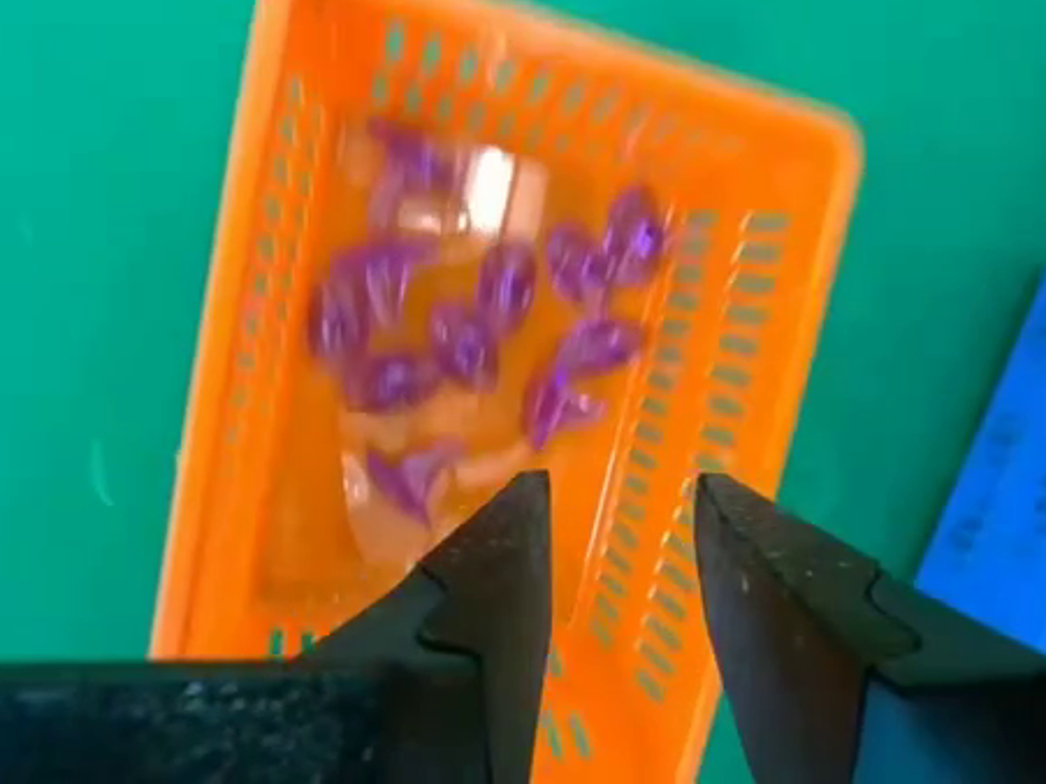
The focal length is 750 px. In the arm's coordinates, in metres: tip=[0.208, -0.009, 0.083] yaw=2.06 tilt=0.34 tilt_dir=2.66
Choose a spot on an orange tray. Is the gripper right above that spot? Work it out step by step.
Orange tray: pixel (228, 414)
Where the gripper would land: (503, 396)
Offset right in the picture ≈ -0.058 m
Offset up in the picture ≈ 0.010 m (as if seen from straight overhead; perspective puts the point's pixel below the landing spot)
Picture right, in the arm's axes = (cos(yaw), sin(yaw)) = (cos(2.06), sin(2.06)) = (-0.470, 0.883)
Picture up, in the arm's axes = (-sin(yaw), cos(yaw)) = (-0.883, -0.470)
Move = offset right * picture right + offset up * picture up = -0.058 * (-0.470, 0.883) + 0.010 * (-0.883, -0.470) = (0.018, -0.056) m
Target = tip + move = (0.208, -0.009) + (0.018, -0.056) = (0.226, -0.065) m
Distance to move = sqrt(0.018^2 + (-0.056)^2) = 0.059 m
Lined up (within 0.02 m)? 0.059 >= 0.02, so no
